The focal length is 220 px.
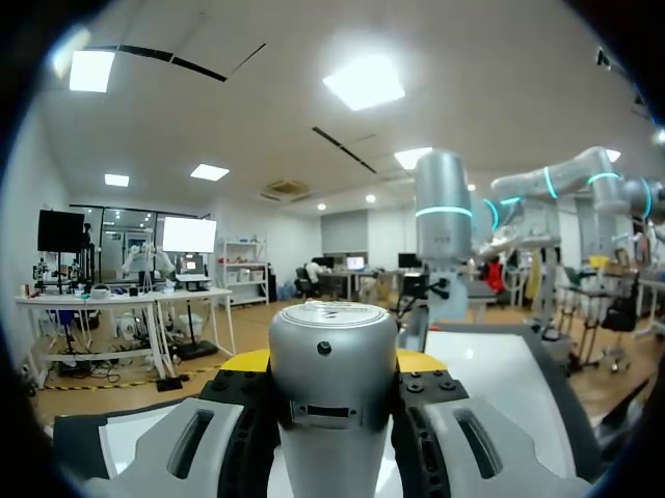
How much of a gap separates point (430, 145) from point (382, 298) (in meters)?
2.754

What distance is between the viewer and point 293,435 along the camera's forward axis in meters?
0.067

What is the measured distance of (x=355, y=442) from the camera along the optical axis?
6.4cm

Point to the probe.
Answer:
(333, 332)

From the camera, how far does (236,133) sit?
2284 millimetres

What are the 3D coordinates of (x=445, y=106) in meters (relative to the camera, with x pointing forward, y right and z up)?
(1.769, 1.169, 1.635)

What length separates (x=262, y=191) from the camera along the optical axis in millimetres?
4519

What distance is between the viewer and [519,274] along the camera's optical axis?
3.656 metres

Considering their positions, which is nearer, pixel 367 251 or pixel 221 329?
pixel 221 329

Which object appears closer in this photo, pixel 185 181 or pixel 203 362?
pixel 203 362

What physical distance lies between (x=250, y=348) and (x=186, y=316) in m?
1.048

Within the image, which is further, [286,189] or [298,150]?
[286,189]

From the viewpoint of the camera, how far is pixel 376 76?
1.406 meters

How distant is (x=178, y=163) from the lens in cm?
267.5

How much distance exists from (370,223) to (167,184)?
4.776 metres

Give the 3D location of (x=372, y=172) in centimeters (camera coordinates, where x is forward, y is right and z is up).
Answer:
(378.3, 63.5, 152.9)

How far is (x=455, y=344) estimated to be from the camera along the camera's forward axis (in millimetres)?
552

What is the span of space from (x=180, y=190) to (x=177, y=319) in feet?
9.771
